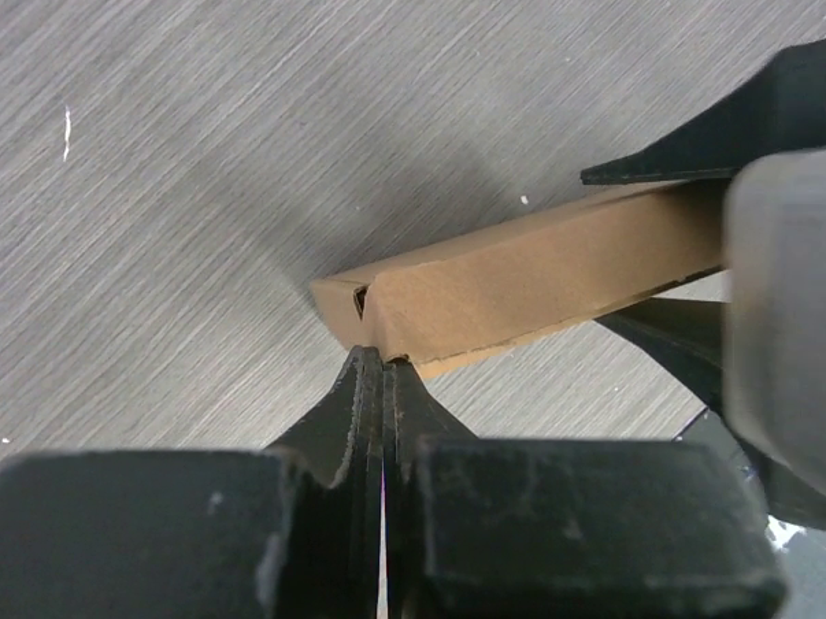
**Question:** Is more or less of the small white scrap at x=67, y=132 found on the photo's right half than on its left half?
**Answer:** less

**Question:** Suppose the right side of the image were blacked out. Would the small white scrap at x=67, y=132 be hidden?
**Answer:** no

